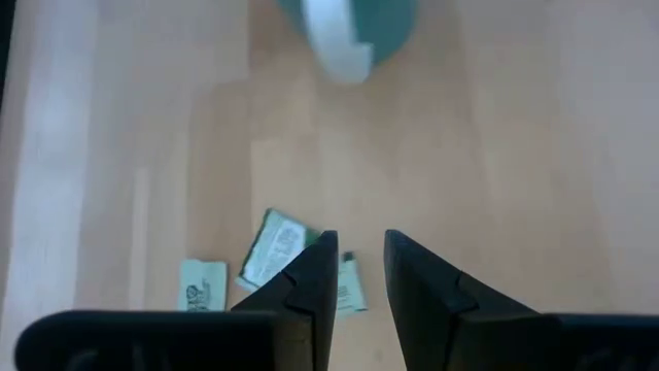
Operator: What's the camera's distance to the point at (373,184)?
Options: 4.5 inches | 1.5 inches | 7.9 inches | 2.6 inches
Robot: 7.9 inches
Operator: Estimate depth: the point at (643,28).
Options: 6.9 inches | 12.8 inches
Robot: 6.9 inches
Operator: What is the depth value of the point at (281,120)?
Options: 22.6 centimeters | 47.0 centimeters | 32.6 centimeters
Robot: 22.6 centimeters
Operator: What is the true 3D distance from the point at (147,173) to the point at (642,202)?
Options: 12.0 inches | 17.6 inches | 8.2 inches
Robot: 12.0 inches
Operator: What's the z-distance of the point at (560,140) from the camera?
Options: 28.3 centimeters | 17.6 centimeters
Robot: 17.6 centimeters
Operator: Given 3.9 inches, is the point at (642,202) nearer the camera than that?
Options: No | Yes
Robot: No
